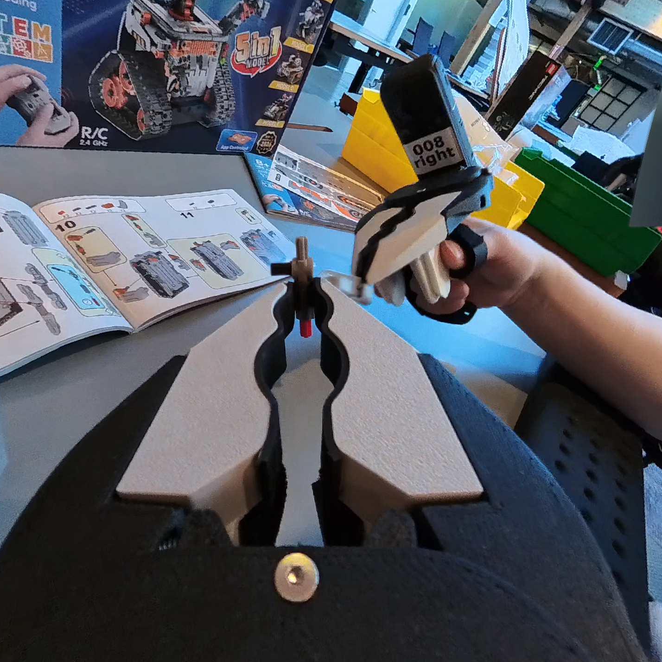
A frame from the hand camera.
Input: Could you estimate how far the surface at (649, 383) is from the camera?
A: 19 centimetres
B: 35 centimetres
Output: B
Input: Can you tell if the surface at (408, 102) is closer to the camera than the surface at (516, 515)?
A: No
B: Yes
Output: A
Input: Compute the depth of the surface at (26, 282) in camera coordinates.
A: 18 centimetres
B: 71 centimetres
C: 9 centimetres
D: 36 centimetres
Output: A
Input: In this picture, how far from the camera is the surface at (183, 507)?
A: 6 centimetres
B: 9 centimetres
Output: A
Input: Tell which is farther away: the surface at (460, 470) or the surface at (280, 462).
A: the surface at (460, 470)
B: the surface at (280, 462)
Output: B
Input: Roughly how far is the surface at (649, 383) from the surface at (516, 515) in the actual scene?
A: 37 centimetres
B: 73 centimetres
Output: A
